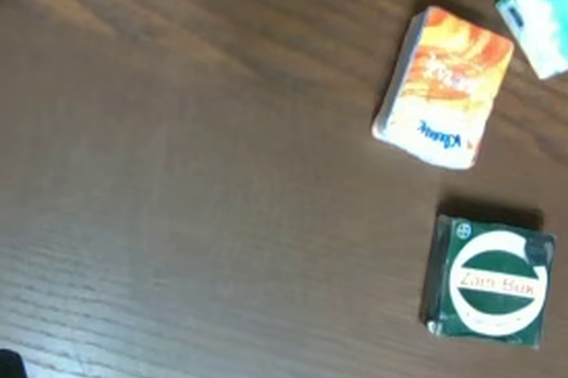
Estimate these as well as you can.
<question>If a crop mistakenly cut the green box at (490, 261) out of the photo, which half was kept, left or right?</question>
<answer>left</answer>
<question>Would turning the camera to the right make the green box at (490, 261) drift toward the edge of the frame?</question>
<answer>no</answer>
